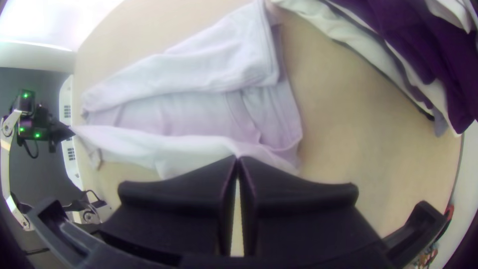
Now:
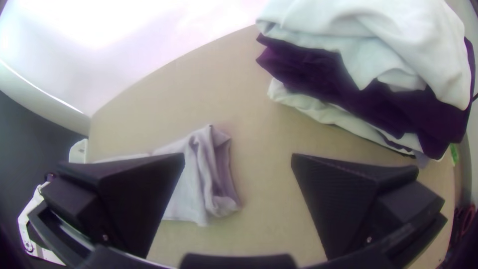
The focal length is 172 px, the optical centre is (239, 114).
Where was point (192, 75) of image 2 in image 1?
out of view
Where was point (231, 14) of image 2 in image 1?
out of view
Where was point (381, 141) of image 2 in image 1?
[399, 82]
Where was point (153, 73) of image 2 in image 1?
out of view
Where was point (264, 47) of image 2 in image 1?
out of view
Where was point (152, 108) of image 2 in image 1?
[132, 24]
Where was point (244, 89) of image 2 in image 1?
out of view
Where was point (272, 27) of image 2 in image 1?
out of view
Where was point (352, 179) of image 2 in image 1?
on the gripper
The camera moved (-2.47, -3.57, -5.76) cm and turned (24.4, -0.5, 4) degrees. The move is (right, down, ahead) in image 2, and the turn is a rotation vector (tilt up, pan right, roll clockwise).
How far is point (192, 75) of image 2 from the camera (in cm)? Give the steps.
In image 1: out of view, so can't triangulate
Depth by eye ≈ 42.1 cm
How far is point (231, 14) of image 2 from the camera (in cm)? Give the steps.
In image 1: out of view, so can't triangulate
Depth by eye ≈ 47.4 cm
